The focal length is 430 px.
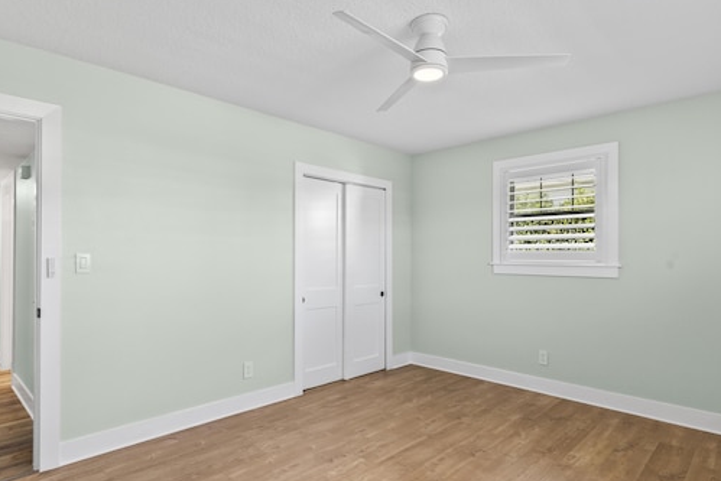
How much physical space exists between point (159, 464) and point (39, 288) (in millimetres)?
1327

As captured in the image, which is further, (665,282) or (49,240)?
(665,282)

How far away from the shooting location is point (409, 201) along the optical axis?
5330mm

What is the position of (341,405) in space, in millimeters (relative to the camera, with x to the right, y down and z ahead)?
(-167, 1454, 3782)

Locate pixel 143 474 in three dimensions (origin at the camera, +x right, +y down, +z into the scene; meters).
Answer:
(-1.30, 1.40, 2.55)

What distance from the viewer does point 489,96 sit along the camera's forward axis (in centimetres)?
336

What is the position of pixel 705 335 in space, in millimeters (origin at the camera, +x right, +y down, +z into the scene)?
(2641, 730, 3315)

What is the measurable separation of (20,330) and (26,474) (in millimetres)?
1935

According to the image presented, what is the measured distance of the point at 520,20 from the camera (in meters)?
2.29

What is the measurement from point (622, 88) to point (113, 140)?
3.68 meters

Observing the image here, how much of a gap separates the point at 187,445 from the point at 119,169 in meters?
1.96

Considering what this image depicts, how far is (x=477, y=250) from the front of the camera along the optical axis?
4687mm

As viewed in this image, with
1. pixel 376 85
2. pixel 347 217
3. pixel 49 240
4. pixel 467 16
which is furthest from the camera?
pixel 347 217

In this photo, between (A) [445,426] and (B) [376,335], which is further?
(B) [376,335]

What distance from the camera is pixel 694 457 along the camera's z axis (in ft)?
9.29

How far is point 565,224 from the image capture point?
4.08 meters

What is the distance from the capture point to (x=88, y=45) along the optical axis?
2.56 meters

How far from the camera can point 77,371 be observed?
8.99 feet

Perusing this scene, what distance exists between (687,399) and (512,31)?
311cm

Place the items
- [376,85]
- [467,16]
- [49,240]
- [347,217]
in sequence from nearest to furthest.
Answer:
[467,16] < [49,240] < [376,85] < [347,217]

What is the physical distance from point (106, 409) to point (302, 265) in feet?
6.33

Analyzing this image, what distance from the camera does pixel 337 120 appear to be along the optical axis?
157 inches

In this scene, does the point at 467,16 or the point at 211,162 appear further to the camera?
the point at 211,162
